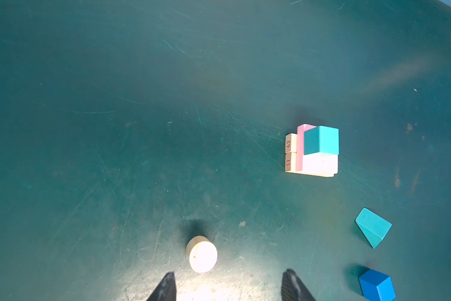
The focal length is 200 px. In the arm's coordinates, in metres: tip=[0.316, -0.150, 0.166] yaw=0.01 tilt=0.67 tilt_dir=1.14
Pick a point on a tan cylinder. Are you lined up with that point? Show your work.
Tan cylinder: at (201, 249)
Going straight down, the gripper lands at: (184, 223)
Error right in the image ≈ 0.015 m
Error up in the image ≈ -0.022 m
Image right, in the arm's axes = (cos(yaw), sin(yaw)) = (cos(0.01), sin(0.01)) = (1.000, 0.010)
Image up, in the arm's axes = (-sin(yaw), cos(yaw)) = (-0.010, 1.000)
Move = error right × image right + error up × image up = 0.015 × (1.000, 0.010) + (-0.022) × (-0.010, 1.000) = (0.015, -0.022) m
New position = tip + move = (0.316, -0.150) + (0.015, -0.022) = (0.331, -0.172) m
Length of the move = √(0.015² + (-0.022)²) = 0.027 m
Lined up (within 0.02 m)? 0.027 ≥ 0.02, so no
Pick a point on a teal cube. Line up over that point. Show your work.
Teal cube: at (321, 138)
Going straight down, the gripper lands at: (184, 223)
Error right in the image ≈ 0.151 m
Error up in the image ≈ 0.092 m
Image right, in the arm's axes = (cos(yaw), sin(yaw)) = (cos(0.01), sin(0.01)) = (1.000, 0.010)
Image up, in the arm's axes = (-sin(yaw), cos(yaw)) = (-0.010, 1.000)
Move = error right × image right + error up × image up = 0.151 × (1.000, 0.010) + 0.092 × (-0.010, 1.000) = (0.150, 0.094) m
New position = tip + move = (0.316, -0.150) + (0.150, 0.094) = (0.466, -0.056) m
Length of the move = √(0.150² + 0.094²) = 0.177 m
Lined up before the move (within 0.02 m)? 0.177 ≥ 0.02, so no
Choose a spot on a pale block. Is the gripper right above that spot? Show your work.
Pale block: at (292, 137)
Going straight down, the gripper lands at: (184, 223)
Error right in the image ≈ 0.142 m
Error up in the image ≈ 0.103 m
Image right, in the arm's axes = (cos(yaw), sin(yaw)) = (cos(0.01), sin(0.01)) = (1.000, 0.010)
Image up, in the arm's axes = (-sin(yaw), cos(yaw)) = (-0.010, 1.000)
Move = error right × image right + error up × image up = 0.142 × (1.000, 0.010) + 0.103 × (-0.010, 1.000) = (0.141, 0.104) m
New position = tip + move = (0.316, -0.150) + (0.141, 0.104) = (0.457, -0.046) m
Length of the move = √(0.141² + 0.104²) = 0.175 m
Lined up (within 0.02 m)? 0.175 ≥ 0.02, so no
